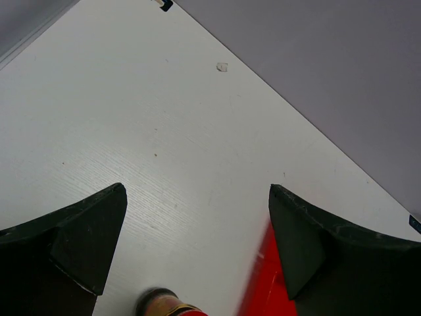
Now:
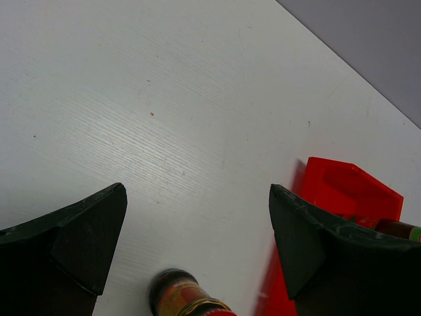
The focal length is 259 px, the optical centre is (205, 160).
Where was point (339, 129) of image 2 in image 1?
[310, 181]
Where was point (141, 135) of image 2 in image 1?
[145, 170]
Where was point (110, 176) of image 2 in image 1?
hidden
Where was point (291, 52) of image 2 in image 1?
[270, 116]
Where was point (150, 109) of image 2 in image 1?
[155, 151]
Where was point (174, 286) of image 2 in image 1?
[159, 298]
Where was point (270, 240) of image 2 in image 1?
[246, 272]
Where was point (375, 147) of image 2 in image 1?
[343, 200]
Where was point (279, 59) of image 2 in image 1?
[261, 121]
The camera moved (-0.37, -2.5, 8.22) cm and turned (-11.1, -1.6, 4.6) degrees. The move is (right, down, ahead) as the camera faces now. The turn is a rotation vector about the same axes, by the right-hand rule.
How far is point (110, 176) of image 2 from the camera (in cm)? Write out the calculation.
In image 1: hidden, so can't triangulate
Estimated depth ≈ 31.9 cm
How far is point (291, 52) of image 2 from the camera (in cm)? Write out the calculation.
In image 1: (270, 116)
Lens distortion: small
Corrected for the turn = (270, 116) rotated by (11.1, 1.6, -4.6) degrees = (276, 56)
Disparity in x = 276 − 291 = -15 px
Pixels from centre = 276 − 205 = 71 px
Depth = (focal length × move right − pixels from centre × move ahead) ÷ disparity = (259 × (-0.37) − 71 × 8.22) ÷ (-15) = (-95.83 − 583.62) ÷ (-15) = -679.45 ÷ (-15) = 45.3 cm
